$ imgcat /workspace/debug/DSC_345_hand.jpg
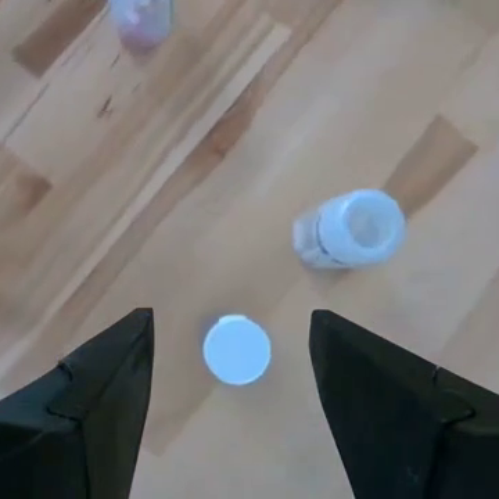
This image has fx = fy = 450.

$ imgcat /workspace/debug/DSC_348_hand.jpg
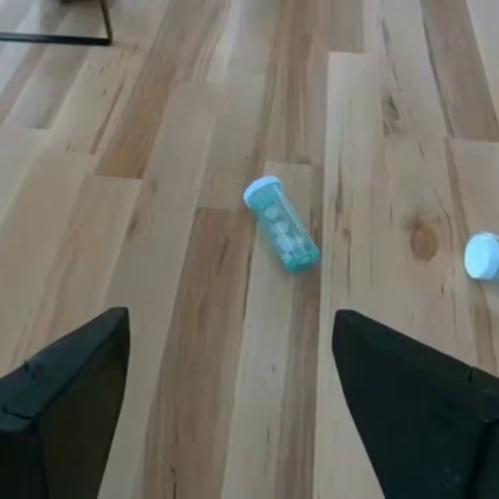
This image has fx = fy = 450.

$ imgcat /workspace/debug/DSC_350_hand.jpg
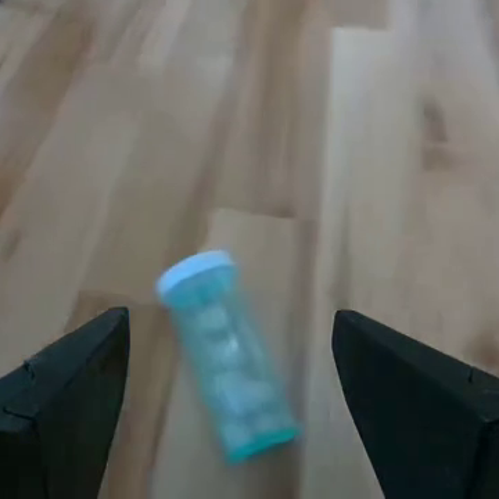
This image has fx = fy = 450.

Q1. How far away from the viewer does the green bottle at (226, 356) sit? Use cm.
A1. approx. 14.5 cm

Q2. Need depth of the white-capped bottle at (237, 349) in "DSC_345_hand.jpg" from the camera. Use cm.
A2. approx. 18.6 cm

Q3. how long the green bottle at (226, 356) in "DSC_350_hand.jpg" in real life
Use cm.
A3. approx. 6.5 cm

